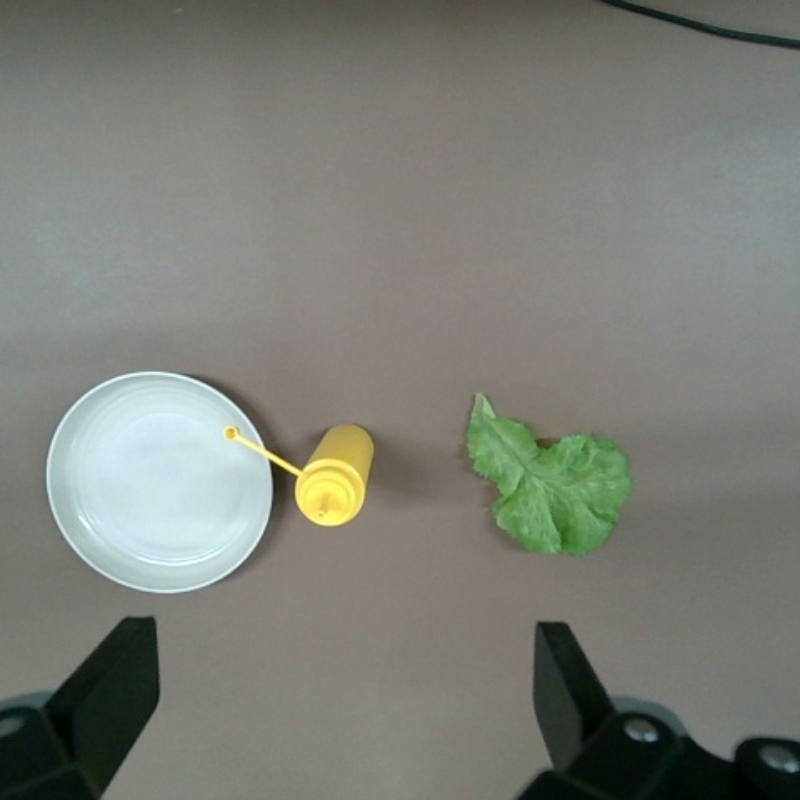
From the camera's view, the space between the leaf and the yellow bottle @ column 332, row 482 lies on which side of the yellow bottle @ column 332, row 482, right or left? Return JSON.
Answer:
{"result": "right"}
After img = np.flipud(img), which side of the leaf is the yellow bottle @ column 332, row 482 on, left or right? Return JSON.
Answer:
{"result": "left"}
